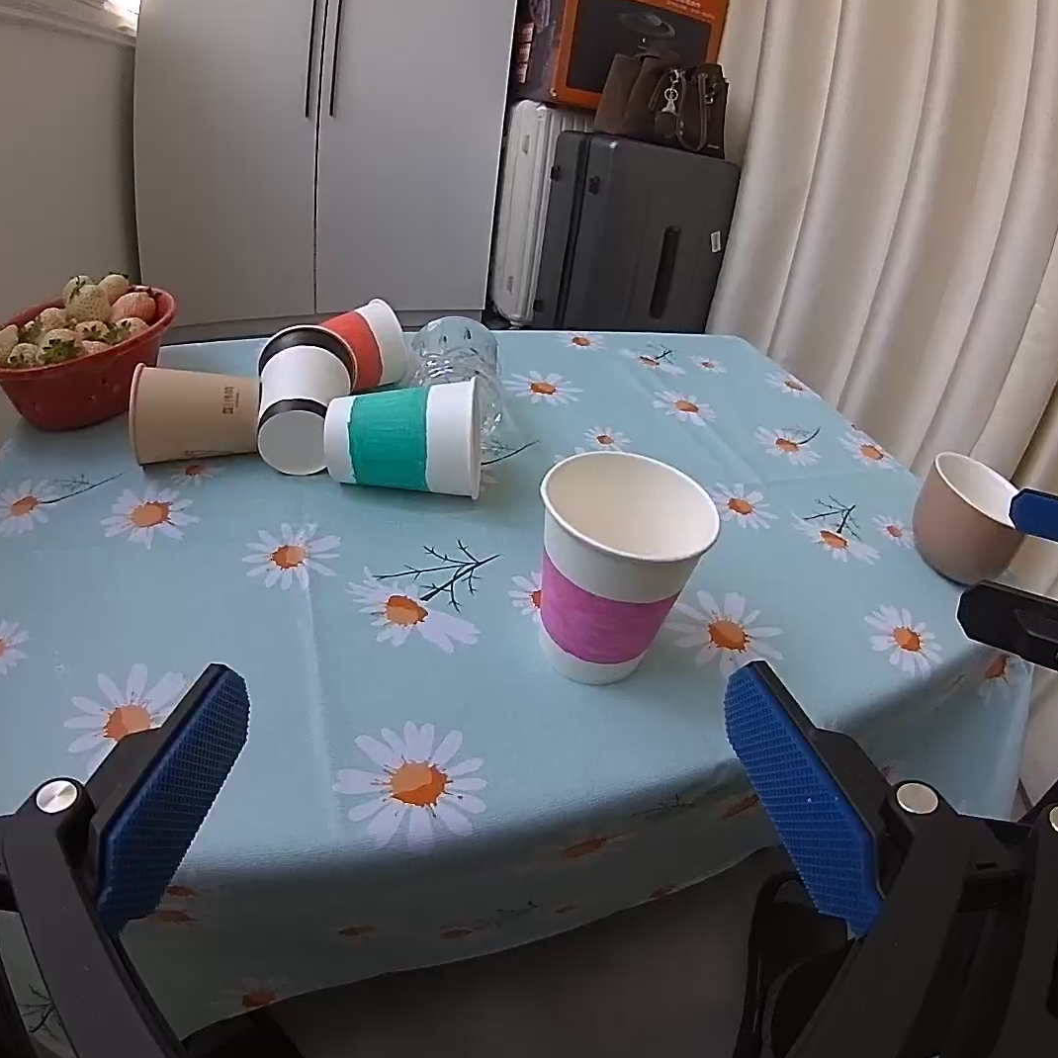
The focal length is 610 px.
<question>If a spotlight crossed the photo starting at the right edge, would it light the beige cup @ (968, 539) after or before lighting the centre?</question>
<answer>before</answer>
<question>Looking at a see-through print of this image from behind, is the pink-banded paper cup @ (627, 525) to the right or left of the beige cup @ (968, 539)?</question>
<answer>right</answer>
